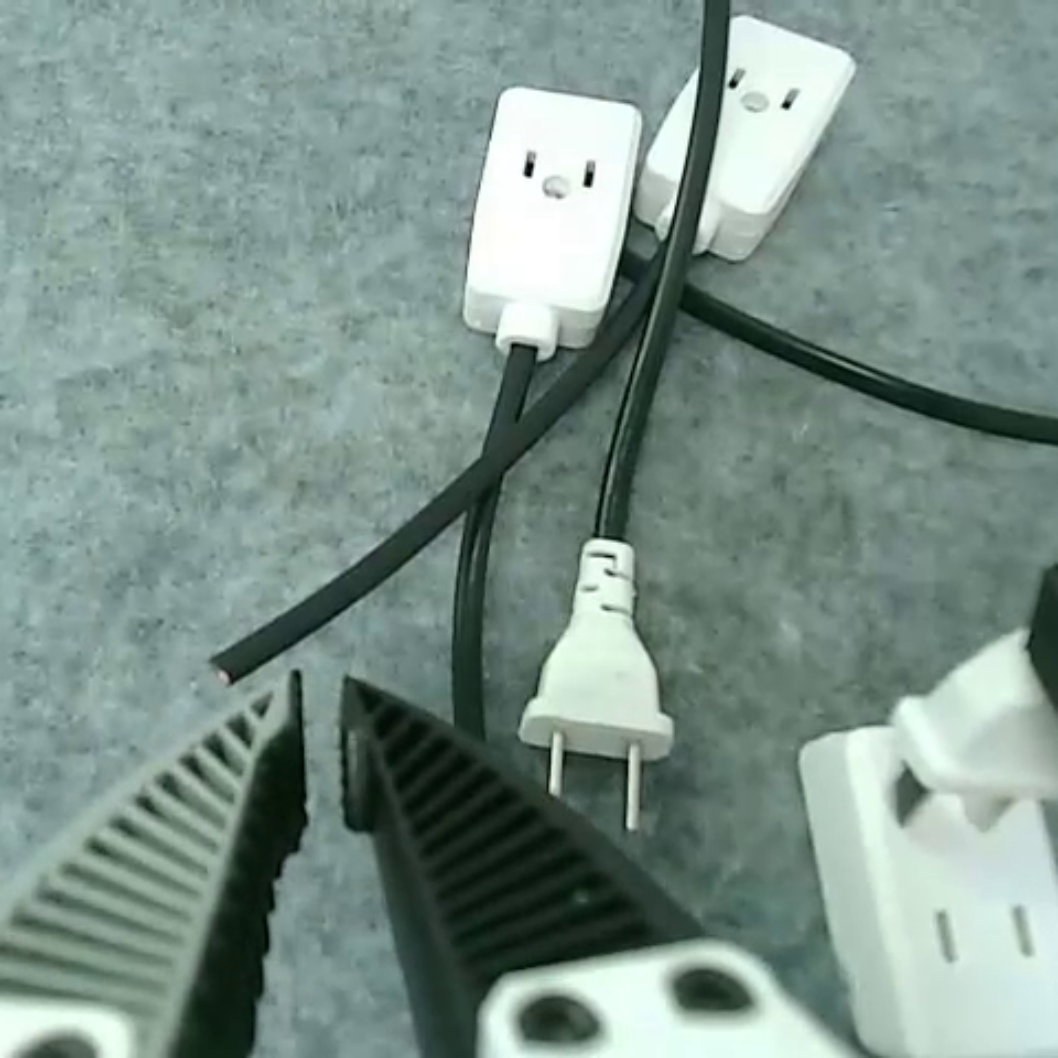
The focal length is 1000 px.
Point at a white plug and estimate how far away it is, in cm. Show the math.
Pixel: (563, 153)
Opposite edges: (530, 345), (570, 95)
Span in the image = √((570 - 530)² + (345 - 95)²) = 253 px
Actual span ≈ 4.5 cm
Distance from the camera = focal length × actual span / span in the image = 1000 × 4.5 / 253 = 17.8 cm
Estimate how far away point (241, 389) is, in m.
0.17
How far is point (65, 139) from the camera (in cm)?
18.6
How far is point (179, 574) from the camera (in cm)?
16.2
